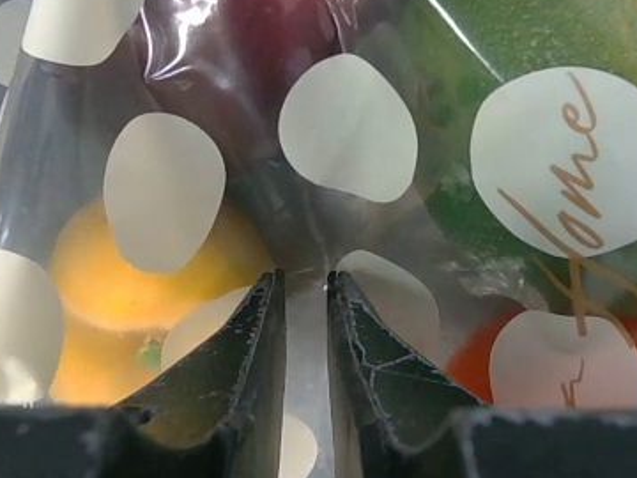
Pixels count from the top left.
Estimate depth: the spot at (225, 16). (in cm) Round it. 12 centimetres, roughly.
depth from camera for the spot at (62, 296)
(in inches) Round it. The depth is 6 inches.
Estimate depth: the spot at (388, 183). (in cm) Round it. It's 13 centimetres away.
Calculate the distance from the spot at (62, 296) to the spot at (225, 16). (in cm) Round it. I get 7 centimetres.
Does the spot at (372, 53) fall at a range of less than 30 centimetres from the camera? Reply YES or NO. YES
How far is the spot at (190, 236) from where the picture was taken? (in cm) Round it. Close to 14 centimetres.
